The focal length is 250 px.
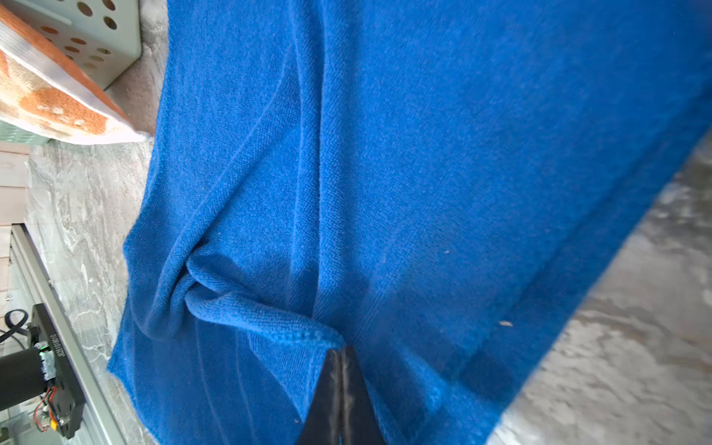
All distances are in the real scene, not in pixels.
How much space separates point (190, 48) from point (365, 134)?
0.154 meters

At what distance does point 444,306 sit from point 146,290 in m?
0.211

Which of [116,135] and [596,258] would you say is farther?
[116,135]

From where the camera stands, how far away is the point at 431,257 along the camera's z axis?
9.7 cm

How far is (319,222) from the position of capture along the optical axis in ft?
0.384

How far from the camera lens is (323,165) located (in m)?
0.110

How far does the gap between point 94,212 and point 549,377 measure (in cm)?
41.0

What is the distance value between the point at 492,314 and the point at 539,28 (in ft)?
0.298

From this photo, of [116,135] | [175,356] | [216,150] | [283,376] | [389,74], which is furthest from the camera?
[116,135]

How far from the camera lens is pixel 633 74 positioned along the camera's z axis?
2.75 inches

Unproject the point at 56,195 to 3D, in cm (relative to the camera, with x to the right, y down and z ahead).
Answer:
(-40.3, -3.0, 35.2)

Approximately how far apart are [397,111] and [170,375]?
23.2 cm

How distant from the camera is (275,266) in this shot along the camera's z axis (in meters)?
0.135

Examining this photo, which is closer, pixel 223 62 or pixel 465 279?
pixel 465 279

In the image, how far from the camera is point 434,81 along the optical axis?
9.2cm

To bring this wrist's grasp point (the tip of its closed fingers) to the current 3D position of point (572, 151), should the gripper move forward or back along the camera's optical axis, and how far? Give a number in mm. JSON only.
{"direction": "back", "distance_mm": 17}

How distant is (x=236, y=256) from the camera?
0.488 feet

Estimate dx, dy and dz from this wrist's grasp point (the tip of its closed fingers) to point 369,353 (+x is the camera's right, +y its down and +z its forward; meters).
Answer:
(0.015, 0.007, 0.018)

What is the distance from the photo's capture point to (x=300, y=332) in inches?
4.41

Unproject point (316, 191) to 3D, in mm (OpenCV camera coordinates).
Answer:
(-11, -12, 115)

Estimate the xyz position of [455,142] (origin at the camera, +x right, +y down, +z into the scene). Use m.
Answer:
(0.042, -0.026, 0.089)

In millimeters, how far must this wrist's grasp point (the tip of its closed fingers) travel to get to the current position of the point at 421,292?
41

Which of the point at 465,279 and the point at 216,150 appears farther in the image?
the point at 216,150

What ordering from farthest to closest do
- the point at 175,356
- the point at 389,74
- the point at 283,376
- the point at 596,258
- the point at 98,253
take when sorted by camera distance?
the point at 98,253 > the point at 175,356 > the point at 283,376 > the point at 389,74 > the point at 596,258

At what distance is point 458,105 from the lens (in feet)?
0.291

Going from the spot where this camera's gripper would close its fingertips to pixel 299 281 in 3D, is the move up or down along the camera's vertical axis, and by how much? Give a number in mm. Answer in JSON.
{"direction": "up", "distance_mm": 21}

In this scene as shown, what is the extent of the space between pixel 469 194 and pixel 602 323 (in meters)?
0.057
